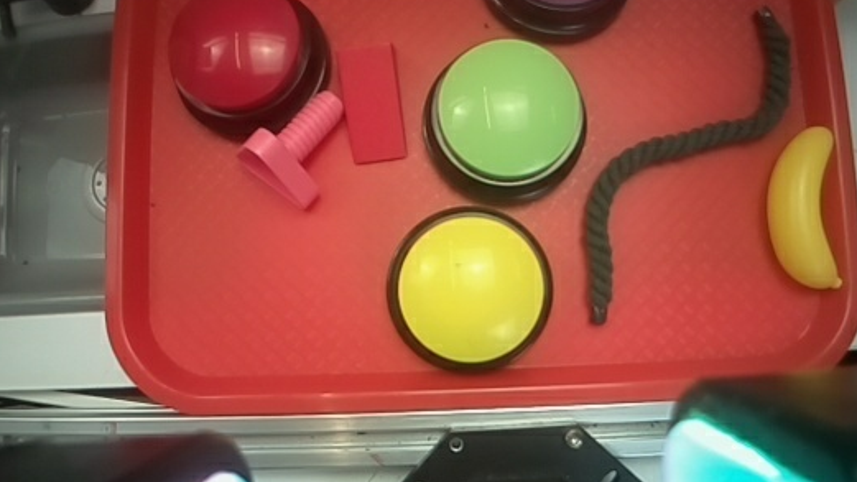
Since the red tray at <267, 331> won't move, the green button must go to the left in the image to meet it.
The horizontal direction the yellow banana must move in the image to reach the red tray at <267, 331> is left.
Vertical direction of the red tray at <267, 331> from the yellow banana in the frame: down
